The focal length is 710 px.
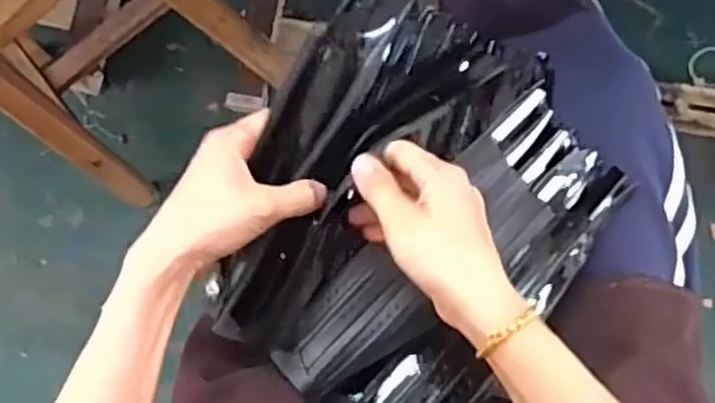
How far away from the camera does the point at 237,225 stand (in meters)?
0.398

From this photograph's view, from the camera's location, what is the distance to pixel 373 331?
464 mm

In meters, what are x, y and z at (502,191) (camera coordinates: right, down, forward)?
(0.097, -0.006, 0.485)

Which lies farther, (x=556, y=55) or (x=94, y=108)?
(x=94, y=108)

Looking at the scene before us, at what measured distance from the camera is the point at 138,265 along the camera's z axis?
1.273 ft

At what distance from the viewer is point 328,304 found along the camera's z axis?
1.540 feet

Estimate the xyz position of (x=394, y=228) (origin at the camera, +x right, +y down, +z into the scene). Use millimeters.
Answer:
(19, 15, 388)

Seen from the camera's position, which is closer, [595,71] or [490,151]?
[490,151]

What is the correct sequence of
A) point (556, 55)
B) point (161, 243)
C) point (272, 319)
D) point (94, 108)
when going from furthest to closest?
point (94, 108) → point (556, 55) → point (272, 319) → point (161, 243)

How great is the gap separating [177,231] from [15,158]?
0.831 m

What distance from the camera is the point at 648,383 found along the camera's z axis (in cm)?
47.3

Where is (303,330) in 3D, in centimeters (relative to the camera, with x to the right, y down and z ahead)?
(-3.6, 8.5, 46.2)

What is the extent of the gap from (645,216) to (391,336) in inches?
7.83

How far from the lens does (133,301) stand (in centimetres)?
37.8

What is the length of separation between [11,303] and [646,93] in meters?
0.997

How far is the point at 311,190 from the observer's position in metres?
0.425

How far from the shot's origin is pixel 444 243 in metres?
0.374

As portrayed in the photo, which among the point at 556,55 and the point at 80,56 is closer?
the point at 556,55

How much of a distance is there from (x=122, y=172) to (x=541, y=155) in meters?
0.635

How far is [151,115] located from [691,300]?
0.863 m

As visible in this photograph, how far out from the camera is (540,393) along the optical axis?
0.362m

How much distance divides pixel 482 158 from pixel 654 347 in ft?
0.559

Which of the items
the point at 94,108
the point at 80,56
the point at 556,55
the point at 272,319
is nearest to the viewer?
the point at 272,319
